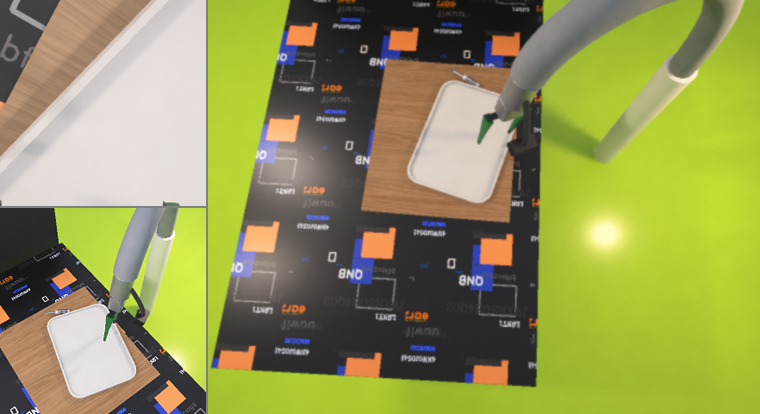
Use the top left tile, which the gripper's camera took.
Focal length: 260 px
> So is the tray at (137, 143) further from the camera than 400 millimetres, would you say?
[A] No [B] Yes
A
> Depth of the spot at (97, 29) from the viewer?
[A] 74 millimetres [B] 305 millimetres [C] 150 millimetres
C
> the depth at the spot at (174, 18)?
[A] 316 millimetres [B] 155 millimetres [C] 643 millimetres
B
> Tell me the distance between the spot at (160, 116) and the tray at (137, 143).
[A] 51 millimetres [B] 23 millimetres
B
> Tell me how far into the scene the spot at (112, 31) sits, measured from the camera.
[A] 106 millimetres [B] 152 millimetres
B
> For this image, determine the depth of the spot at (166, 155).
[A] 272 millimetres [B] 416 millimetres [C] 636 millimetres [D] 178 millimetres
D
